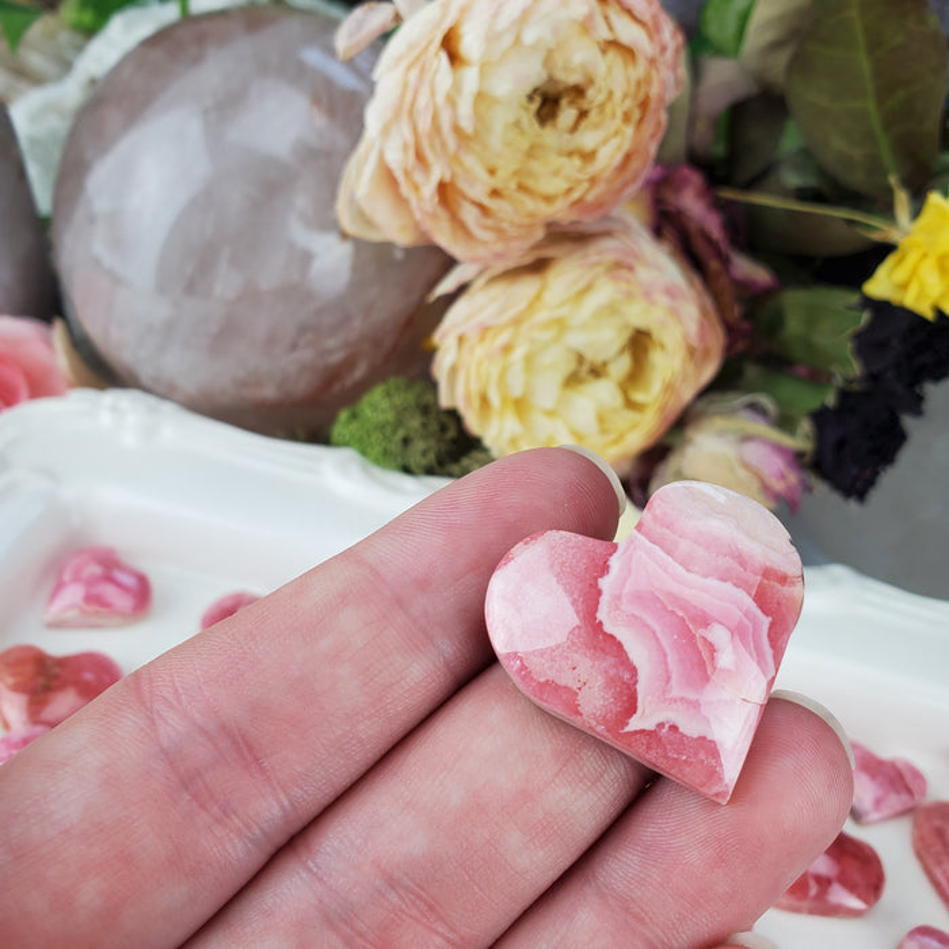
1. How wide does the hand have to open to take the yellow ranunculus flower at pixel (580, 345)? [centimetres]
Best guess: 6.1 centimetres.
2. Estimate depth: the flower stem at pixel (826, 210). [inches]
Around 12.9 inches.
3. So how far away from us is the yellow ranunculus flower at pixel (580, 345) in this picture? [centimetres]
Roughly 31.5 centimetres from the viewpoint.
